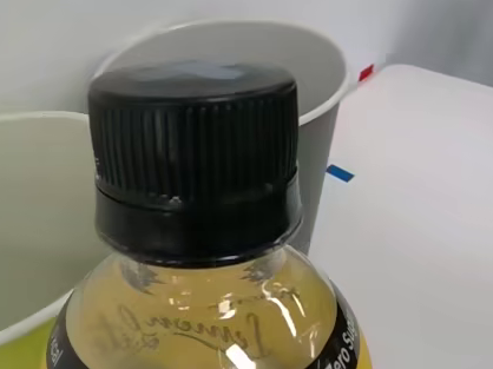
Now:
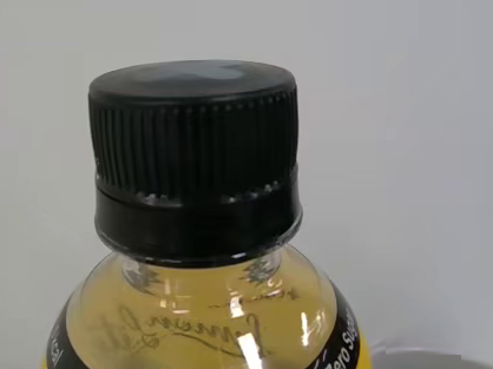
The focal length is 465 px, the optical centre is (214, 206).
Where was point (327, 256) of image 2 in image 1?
out of view
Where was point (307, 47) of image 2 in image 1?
out of view
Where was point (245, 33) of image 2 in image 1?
out of view
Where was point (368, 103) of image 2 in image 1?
out of view
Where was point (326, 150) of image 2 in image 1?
out of view
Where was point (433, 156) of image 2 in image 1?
out of view
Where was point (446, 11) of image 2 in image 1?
out of view
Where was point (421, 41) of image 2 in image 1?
out of view
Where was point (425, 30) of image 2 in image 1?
out of view
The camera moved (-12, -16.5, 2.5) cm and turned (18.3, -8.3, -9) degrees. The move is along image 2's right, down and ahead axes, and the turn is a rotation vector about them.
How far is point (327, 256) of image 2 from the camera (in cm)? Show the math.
Same point in image 1: out of view, so can't triangulate
Depth by eye: about 38.6 cm
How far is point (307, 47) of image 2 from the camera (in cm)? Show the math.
Same point in image 1: out of view, so can't triangulate
Depth by eye: about 33.1 cm
